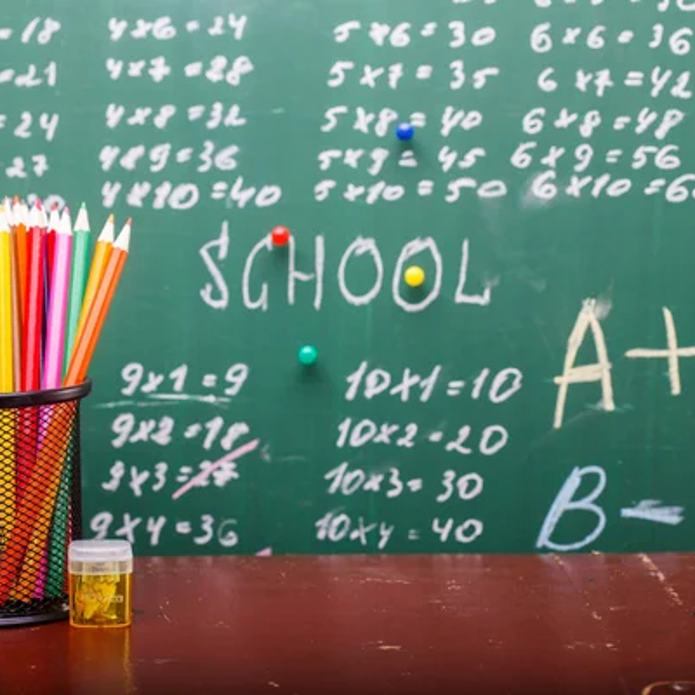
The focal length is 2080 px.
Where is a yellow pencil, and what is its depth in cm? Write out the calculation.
Location: (2, 376)
Opposite edges: (2, 205), (6, 542)
Size in pixels = √((6 - 2)² + (542 - 205)²) = 337 px
Real size ≈ 14.5 cm
Distance from the camera = focal length · real size / size in pixels = 2080 · 14.5 / 337 = 89.5 cm
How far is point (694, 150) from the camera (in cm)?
111.9
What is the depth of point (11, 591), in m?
0.890
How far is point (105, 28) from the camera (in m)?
1.108
